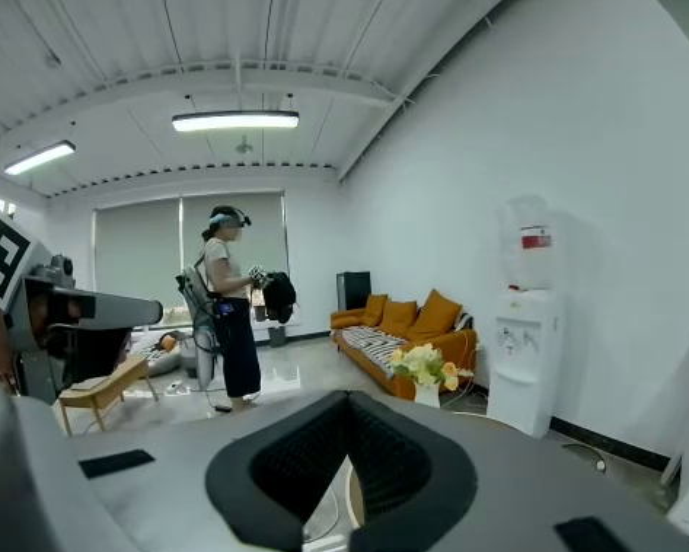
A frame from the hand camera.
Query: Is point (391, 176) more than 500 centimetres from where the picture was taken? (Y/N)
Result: N
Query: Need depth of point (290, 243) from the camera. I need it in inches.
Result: 141.0 inches
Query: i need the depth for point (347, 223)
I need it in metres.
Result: 3.789 metres
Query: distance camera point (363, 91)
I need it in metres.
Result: 1.775 metres
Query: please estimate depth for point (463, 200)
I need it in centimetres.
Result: 149.9 centimetres
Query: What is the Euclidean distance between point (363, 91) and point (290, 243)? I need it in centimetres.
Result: 243.2 centimetres
